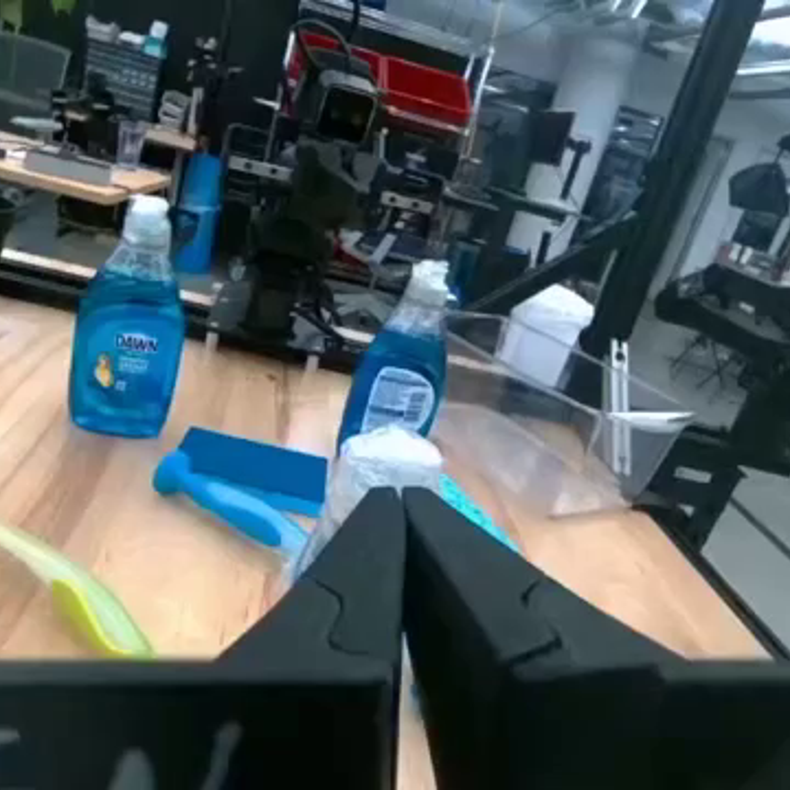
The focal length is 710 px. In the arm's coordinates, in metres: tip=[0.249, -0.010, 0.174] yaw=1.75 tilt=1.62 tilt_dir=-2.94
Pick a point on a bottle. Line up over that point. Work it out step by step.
Bottle: pixel (126, 354)
Spot straight below the gripper: below the image
Offset right in the image ~ -0.138 m
Offset up in the image ~ 0.375 m
Image right, in the arm's axes = (cos(yaw), sin(yaw)) = (cos(1.75), sin(1.75)) = (-0.178, 0.984)
Image up, in the arm's axes = (-sin(yaw), cos(yaw)) = (-0.984, -0.178)
Move = offset right * image right + offset up * image up = -0.138 * (-0.178, 0.984) + 0.375 * (-0.984, -0.178) = (-0.344, -0.203) m
New position = tip + move = (0.249, -0.010) + (-0.344, -0.203) = (-0.095, -0.213) m
Length of the move = sqrt((-0.344)**2 + (-0.203)**2) = 0.399 m
Already lined up (within 0.02 m)? 0.399 >= 0.02, so no
